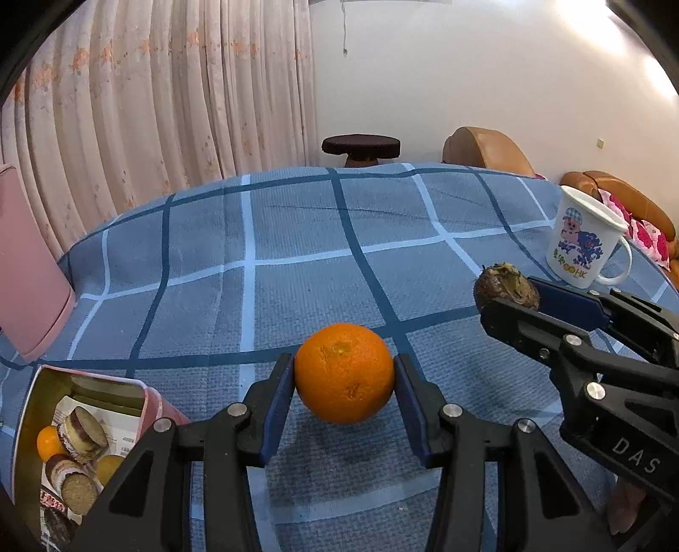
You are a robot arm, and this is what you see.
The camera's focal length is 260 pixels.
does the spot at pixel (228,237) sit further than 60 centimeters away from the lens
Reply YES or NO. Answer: NO
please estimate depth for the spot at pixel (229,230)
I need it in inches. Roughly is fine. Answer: 10 inches
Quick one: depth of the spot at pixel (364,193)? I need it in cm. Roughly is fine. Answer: 28 centimeters
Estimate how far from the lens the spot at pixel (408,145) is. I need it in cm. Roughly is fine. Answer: 210 centimeters
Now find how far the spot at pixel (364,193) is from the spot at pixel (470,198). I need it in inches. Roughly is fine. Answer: 6 inches
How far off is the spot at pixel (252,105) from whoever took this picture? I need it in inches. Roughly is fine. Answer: 49 inches
